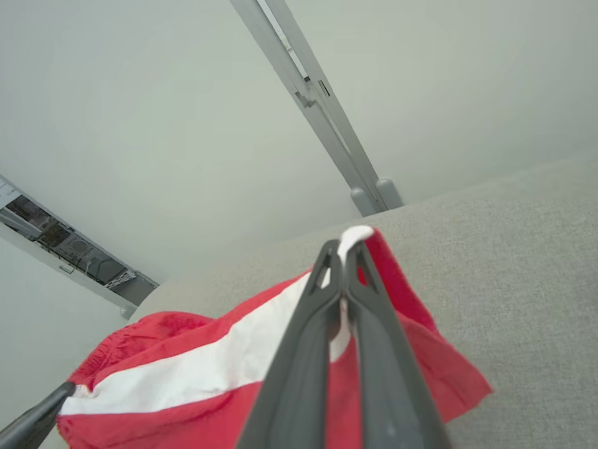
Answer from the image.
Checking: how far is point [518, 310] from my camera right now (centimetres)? Approx. 24.0 cm.
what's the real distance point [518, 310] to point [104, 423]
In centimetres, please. Approx. 32.2 cm.
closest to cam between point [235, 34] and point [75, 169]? Point [235, 34].
